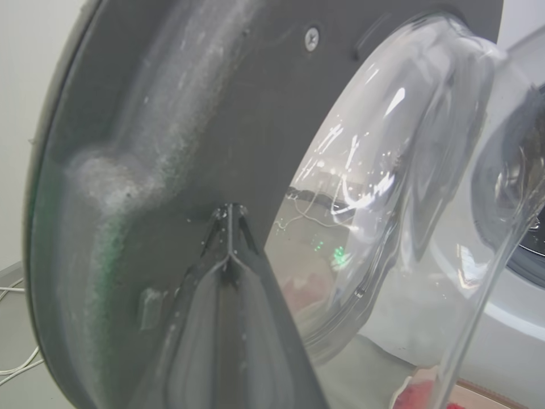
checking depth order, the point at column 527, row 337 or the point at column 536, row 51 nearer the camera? the point at column 536, row 51
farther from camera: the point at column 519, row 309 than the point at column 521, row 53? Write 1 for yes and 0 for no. 1
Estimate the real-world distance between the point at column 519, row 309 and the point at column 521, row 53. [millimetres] approximately 395 millimetres
